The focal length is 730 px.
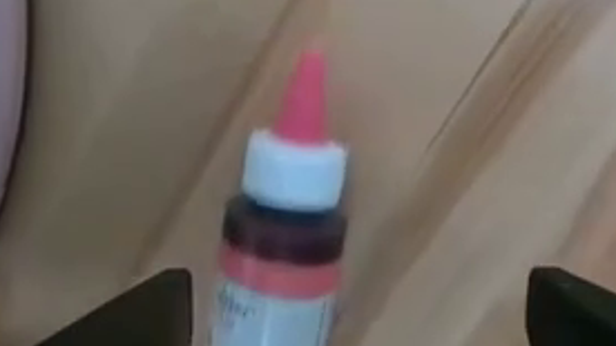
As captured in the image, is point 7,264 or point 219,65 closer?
point 219,65

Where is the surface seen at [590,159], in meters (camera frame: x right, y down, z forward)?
(0.081, -0.004, 0.208)

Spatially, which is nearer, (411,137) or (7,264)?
(411,137)

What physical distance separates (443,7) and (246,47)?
0.185ft

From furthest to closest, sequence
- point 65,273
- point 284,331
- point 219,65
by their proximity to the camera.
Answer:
1. point 65,273
2. point 219,65
3. point 284,331

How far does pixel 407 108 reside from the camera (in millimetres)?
209

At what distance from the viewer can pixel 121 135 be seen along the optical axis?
0.714 feet

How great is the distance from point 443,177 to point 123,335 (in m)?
0.147

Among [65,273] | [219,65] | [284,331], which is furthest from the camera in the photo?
[65,273]

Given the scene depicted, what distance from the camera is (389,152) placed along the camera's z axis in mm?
212

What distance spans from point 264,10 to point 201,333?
10.3 centimetres

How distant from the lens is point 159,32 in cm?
20.9

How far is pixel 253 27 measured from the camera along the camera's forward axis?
206mm

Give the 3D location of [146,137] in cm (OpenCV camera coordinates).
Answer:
(-4.9, -1.1, 21.7)

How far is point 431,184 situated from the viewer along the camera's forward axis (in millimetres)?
214

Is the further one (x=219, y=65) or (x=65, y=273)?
(x=65, y=273)

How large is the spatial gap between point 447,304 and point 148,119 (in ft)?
0.350

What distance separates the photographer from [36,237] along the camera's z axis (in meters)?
0.228

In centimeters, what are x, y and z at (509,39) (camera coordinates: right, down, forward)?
(5.6, -3.7, 20.1)

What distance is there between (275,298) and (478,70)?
8.5 centimetres

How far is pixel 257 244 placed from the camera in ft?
0.603

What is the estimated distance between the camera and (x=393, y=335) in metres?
0.227

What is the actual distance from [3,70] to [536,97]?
0.146 meters
